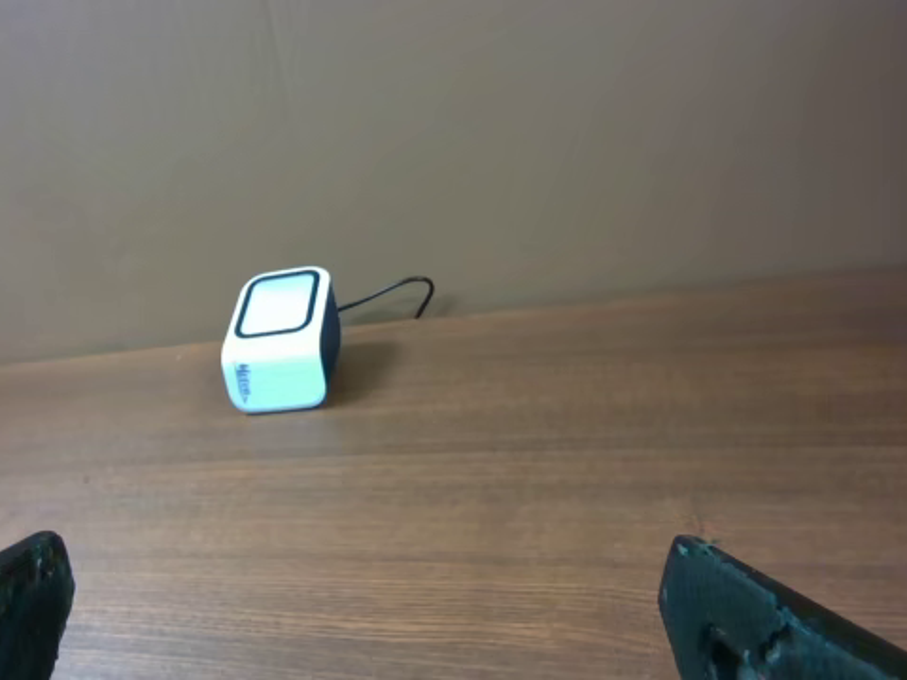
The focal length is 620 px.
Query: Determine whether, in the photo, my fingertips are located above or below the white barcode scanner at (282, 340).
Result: The fingertips appear below the white barcode scanner at (282, 340) in the photo.
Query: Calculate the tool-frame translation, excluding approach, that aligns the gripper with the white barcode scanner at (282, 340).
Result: To line the gripper up with the white barcode scanner at (282, 340) in its own frame, it should move 7.3 centimeters to the left and 14.5 centimeters down.
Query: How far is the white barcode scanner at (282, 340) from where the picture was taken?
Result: Measured from the camera, the white barcode scanner at (282, 340) is 51.5 centimeters away.
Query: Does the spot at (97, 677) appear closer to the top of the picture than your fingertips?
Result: No.
